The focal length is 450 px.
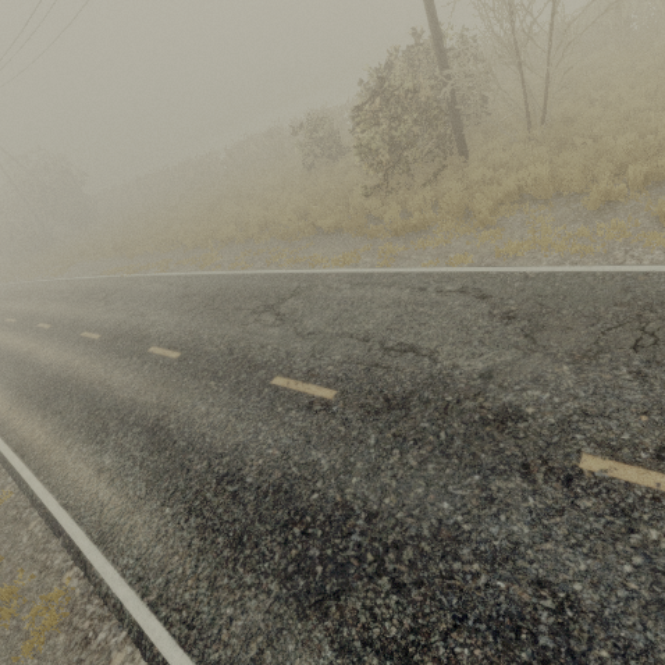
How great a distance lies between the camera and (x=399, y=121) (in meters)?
12.5

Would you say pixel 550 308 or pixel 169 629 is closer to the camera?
pixel 169 629

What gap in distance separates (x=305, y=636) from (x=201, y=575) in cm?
170

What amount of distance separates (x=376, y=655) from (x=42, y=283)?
94.2ft

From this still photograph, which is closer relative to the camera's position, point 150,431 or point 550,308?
point 550,308

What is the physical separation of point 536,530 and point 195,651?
3702mm

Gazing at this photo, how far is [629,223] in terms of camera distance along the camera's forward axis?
24.9 ft

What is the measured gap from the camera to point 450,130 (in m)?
14.9

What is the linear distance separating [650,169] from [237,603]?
987 cm

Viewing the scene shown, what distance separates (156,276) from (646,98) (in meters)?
16.5

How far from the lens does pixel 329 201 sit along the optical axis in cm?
1523

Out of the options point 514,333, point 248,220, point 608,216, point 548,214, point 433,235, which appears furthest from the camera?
point 248,220

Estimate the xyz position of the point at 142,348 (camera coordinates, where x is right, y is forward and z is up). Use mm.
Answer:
(-4910, 11602, -403)

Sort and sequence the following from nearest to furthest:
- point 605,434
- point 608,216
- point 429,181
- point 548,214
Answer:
point 605,434
point 608,216
point 548,214
point 429,181

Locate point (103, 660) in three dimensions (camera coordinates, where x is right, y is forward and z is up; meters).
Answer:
(-2.67, 5.28, -3.82)

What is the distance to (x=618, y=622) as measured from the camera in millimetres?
3387

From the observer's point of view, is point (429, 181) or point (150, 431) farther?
point (429, 181)

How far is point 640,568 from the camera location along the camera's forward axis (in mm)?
3585

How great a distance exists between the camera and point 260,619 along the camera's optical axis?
4654mm

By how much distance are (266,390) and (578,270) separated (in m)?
5.49

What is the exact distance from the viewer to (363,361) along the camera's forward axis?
7.29 meters

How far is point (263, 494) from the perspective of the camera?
594 cm
